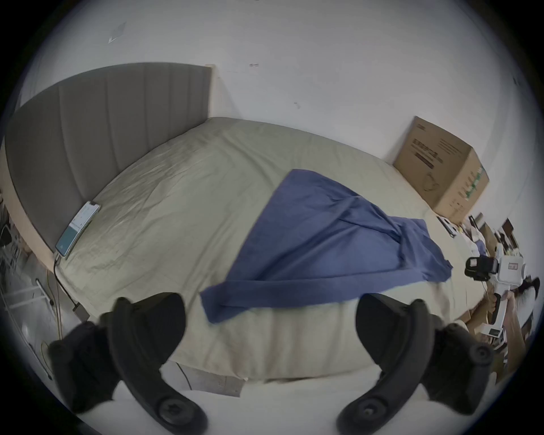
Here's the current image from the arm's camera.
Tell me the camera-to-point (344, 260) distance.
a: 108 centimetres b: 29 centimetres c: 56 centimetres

b

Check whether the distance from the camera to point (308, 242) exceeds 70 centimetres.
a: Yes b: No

b

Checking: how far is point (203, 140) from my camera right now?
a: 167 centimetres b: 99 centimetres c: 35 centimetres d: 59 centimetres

d

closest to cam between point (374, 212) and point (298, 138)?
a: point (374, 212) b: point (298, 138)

a

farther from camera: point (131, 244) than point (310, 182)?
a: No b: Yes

a

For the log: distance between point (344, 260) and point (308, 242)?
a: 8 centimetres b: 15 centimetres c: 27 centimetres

a

